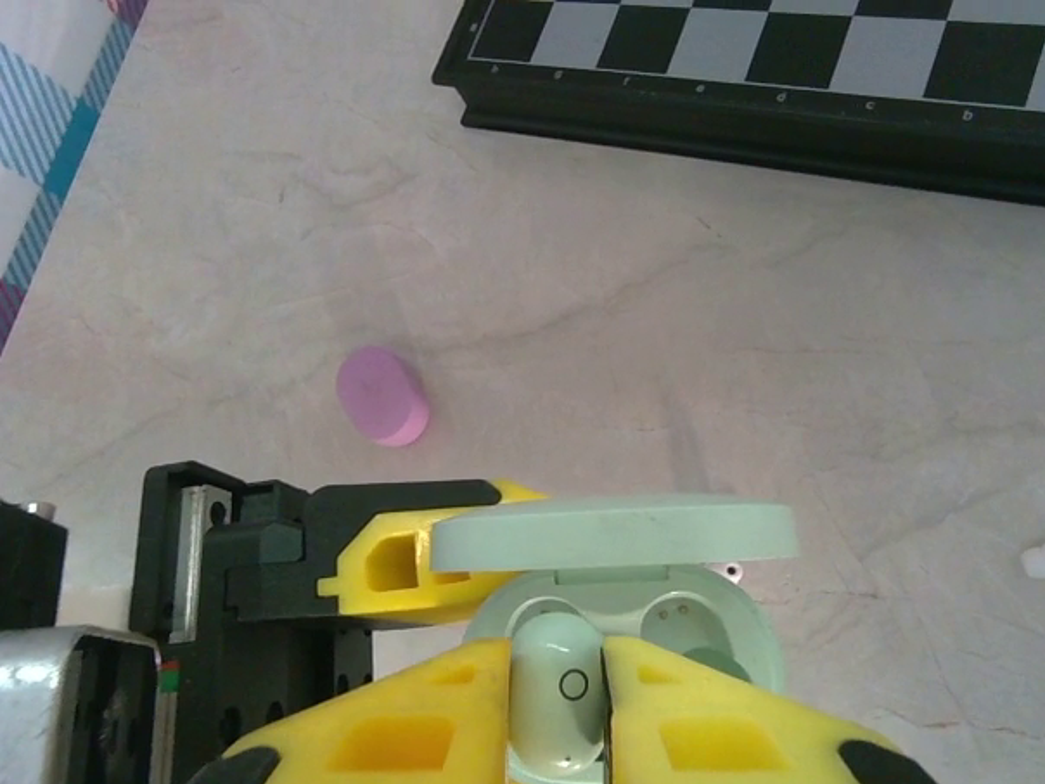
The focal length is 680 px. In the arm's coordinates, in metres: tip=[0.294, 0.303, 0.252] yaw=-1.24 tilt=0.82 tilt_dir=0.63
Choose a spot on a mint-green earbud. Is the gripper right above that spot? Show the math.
Mint-green earbud: pixel (563, 684)
Spot straight below the gripper: (556, 674)
Offset right in the image ≈ 0.004 m
Offset up in the image ≈ 0.000 m
Image right, in the arm's axes = (cos(yaw), sin(yaw)) = (cos(-1.24), sin(-1.24)) = (0.325, -0.946)
Image up, in the arm's axes = (-sin(yaw), cos(yaw)) = (0.946, 0.325)
Move = offset right * image right + offset up * image up = 0.004 * (0.325, -0.946) + 0.000 * (0.946, 0.325) = (0.001, -0.004) m
Goal = tip + move = (0.294, 0.303) + (0.001, -0.004) = (0.295, 0.299) m
Length of the move = sqrt(0.001^2 + (-0.004)^2) = 0.004 m
Lined up (within 0.02 m)? 0.004 < 0.02, so yes
